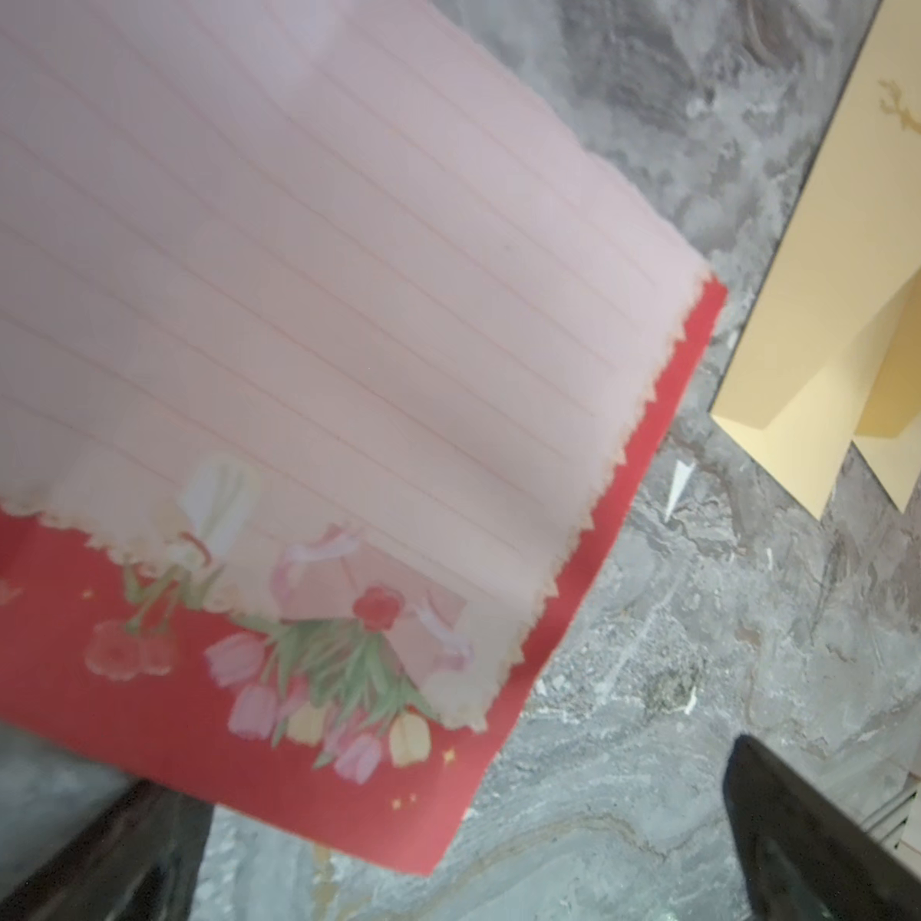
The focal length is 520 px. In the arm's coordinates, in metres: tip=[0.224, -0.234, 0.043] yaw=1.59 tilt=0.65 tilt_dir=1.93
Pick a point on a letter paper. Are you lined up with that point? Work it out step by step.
Letter paper: pixel (239, 304)
Going straight down, the gripper lands at: (405, 689)
Error right in the image ≈ -0.026 m
Error up in the image ≈ 0.077 m
Image right, in the arm's axes = (cos(yaw), sin(yaw)) = (cos(1.59), sin(1.59)) = (-0.019, 1.000)
Image up, in the arm's axes = (-sin(yaw), cos(yaw)) = (-1.000, -0.019)
Move = error right × image right + error up × image up = -0.026 × (-0.019, 1.000) + 0.077 × (-1.000, -0.019) = (-0.077, -0.027) m
Target = tip + move = (0.224, -0.234) + (-0.077, -0.027) = (0.147, -0.261) m
Distance to move = √((-0.077)² + (-0.027)²) = 0.082 m
Lined up (within 0.02 m)? 0.082 ≥ 0.02, so no
